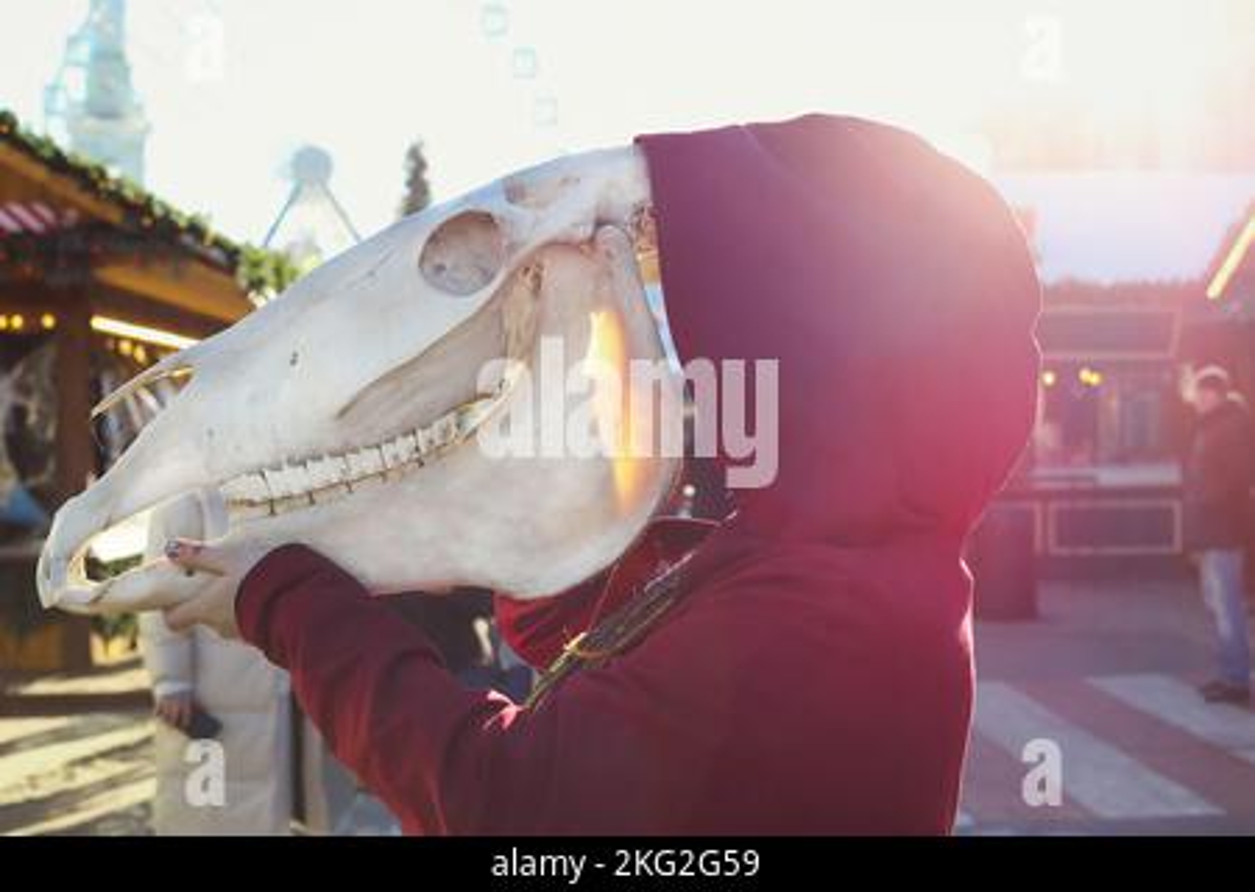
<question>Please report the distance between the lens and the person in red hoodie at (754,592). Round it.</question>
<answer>1.6 m or so.</answer>
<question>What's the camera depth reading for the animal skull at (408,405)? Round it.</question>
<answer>About 1.7 m.</answer>
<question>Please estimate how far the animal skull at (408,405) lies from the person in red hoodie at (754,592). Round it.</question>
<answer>Best guess: 0.3 m.</answer>
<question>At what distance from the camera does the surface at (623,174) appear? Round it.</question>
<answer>Estimated at 1.7 m.</answer>
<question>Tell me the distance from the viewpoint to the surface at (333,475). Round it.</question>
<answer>Estimated at 1.7 m.</answer>
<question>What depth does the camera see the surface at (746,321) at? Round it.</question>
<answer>1.6 m, roughly.</answer>
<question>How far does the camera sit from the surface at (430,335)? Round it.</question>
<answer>The surface at (430,335) sits about 1.7 m away.</answer>
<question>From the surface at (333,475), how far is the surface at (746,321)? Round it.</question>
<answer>Looks like 0.4 m.</answer>
